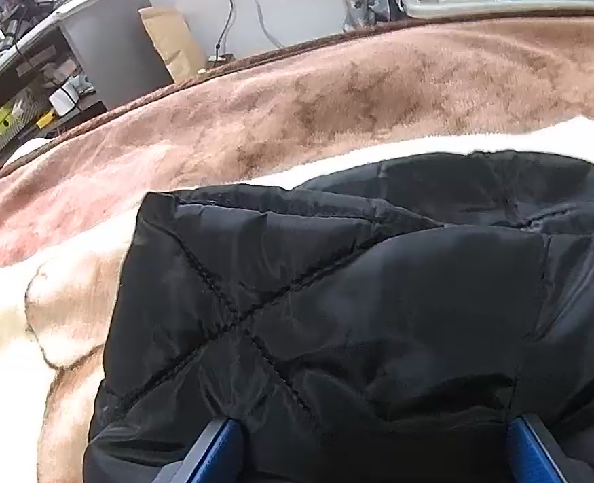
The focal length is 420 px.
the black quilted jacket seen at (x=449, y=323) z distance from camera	104 millimeters
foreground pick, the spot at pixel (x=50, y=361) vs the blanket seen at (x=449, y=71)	the spot at pixel (x=50, y=361)
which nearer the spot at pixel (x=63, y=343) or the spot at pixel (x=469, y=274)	the spot at pixel (x=469, y=274)
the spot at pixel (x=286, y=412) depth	107 millimeters
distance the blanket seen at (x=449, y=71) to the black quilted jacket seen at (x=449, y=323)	327 millimeters
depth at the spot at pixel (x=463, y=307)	104 millimeters
